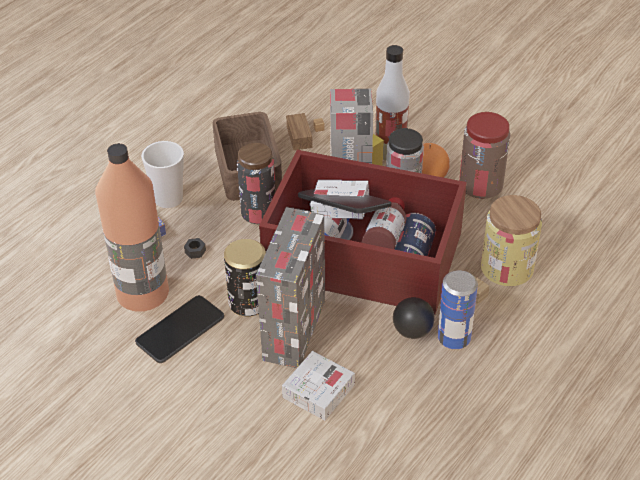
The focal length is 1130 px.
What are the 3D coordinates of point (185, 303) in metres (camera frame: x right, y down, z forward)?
(-0.222, 0.105, 1.867)

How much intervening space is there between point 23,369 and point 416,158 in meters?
0.743

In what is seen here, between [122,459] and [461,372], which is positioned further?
[461,372]

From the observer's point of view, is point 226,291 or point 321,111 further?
point 321,111

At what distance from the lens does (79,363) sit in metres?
1.790

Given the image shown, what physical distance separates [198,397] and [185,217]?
405 millimetres

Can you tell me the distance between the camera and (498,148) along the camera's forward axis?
1.965m

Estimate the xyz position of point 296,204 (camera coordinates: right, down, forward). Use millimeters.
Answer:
(-42, -63, 2003)

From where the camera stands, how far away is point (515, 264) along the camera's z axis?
6.081 ft

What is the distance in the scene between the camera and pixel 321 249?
5.804ft

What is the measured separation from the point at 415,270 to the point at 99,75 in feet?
2.935

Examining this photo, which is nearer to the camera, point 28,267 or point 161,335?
point 161,335

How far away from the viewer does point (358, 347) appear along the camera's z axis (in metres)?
1.807

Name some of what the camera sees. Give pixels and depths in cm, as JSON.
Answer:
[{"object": "can", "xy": [457, 309], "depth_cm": 173.0}, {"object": "cup", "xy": [165, 172], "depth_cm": 197.1}]

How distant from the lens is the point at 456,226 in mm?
1892

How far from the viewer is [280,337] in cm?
173.5

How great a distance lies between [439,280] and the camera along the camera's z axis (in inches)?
71.18

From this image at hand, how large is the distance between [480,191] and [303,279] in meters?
0.492
